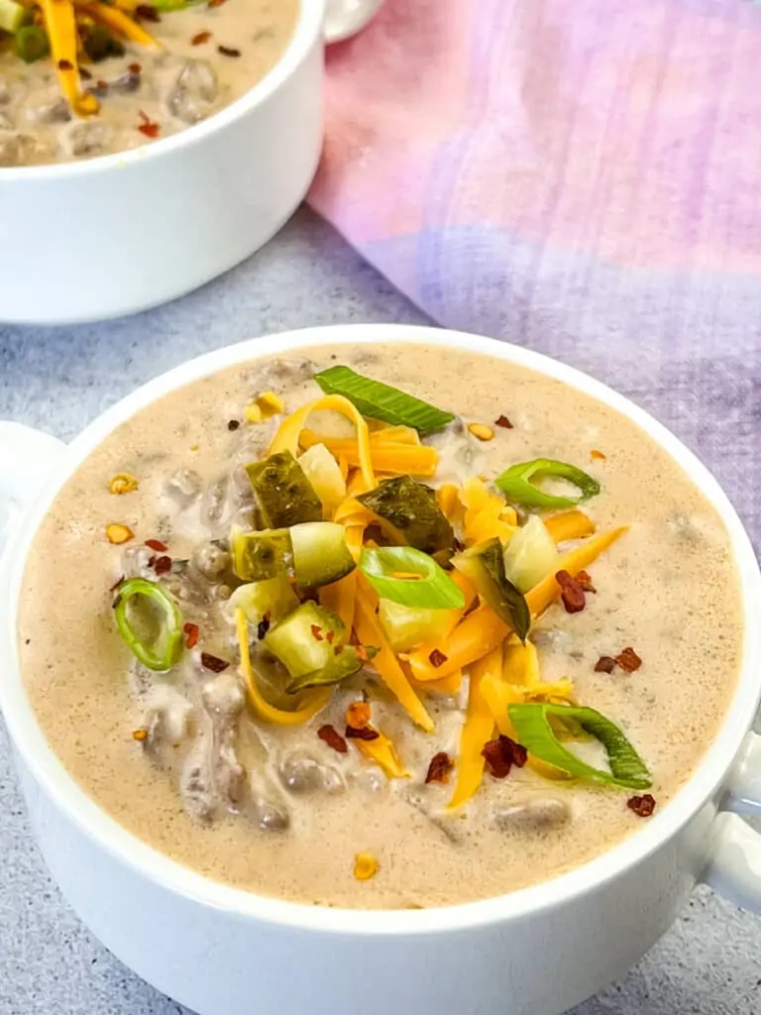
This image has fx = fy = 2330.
[request] Find the distance between the green pickle piece at (495, 584) and the camera. Roughly is fine.
[reply] 366 mm
[request] depth from camera for the creamy soup at (439, 670)
Roughly is fine.
[reply] 360 mm
[request] Which is the closer of the two, the spot at (101, 196) or the spot at (496, 538)?
[reply] the spot at (496, 538)
